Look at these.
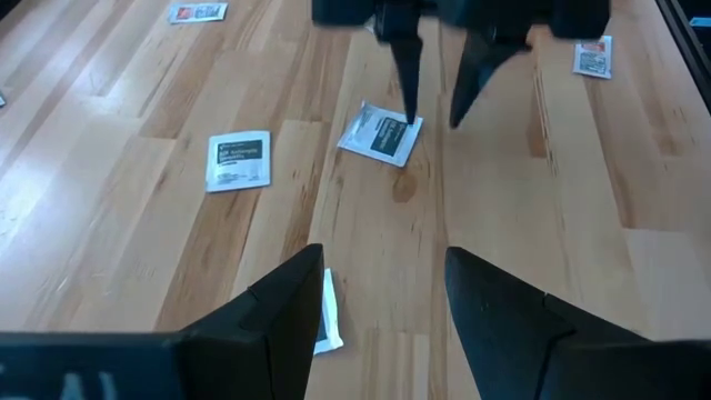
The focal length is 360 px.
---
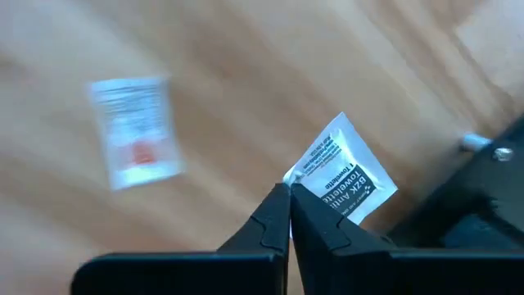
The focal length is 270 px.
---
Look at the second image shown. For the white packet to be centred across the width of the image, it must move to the right.
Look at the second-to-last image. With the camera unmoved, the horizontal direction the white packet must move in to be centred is right.
